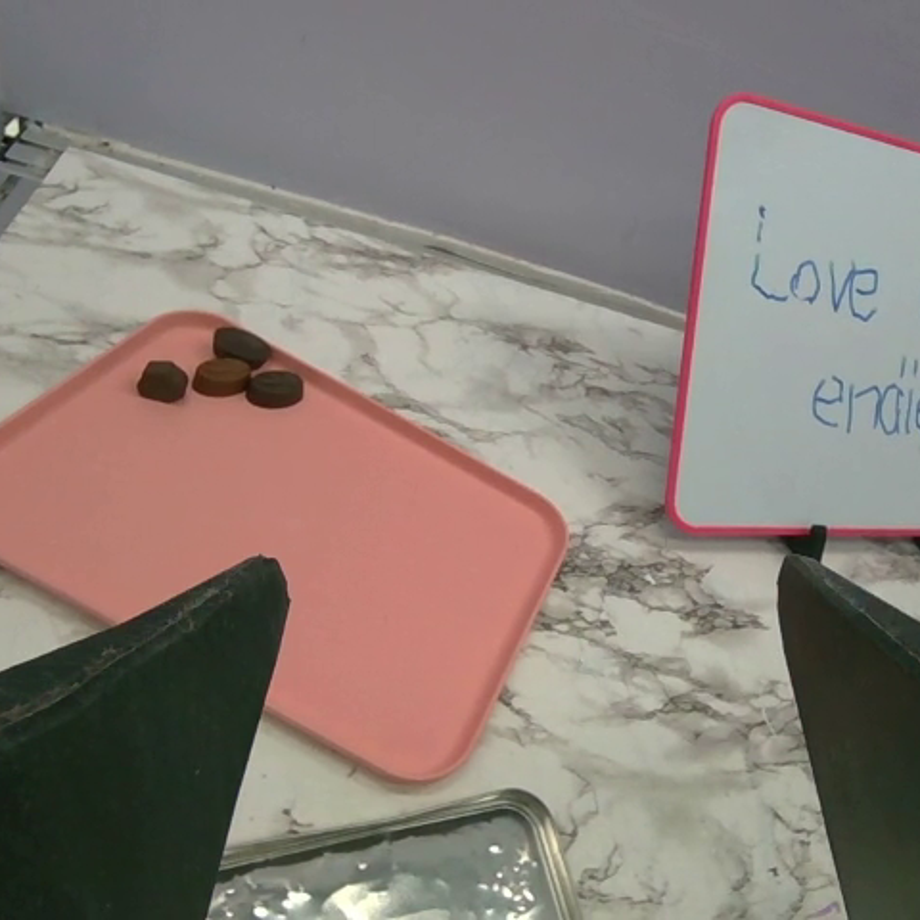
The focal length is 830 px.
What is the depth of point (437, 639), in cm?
47.5
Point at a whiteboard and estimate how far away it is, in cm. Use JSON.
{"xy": [897, 263], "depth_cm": 62.9}
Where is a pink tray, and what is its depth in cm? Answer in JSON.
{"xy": [117, 493], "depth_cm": 45.6}
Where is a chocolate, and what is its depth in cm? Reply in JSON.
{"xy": [163, 382], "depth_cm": 50.0}
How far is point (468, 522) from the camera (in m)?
0.539
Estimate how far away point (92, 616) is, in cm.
40.7
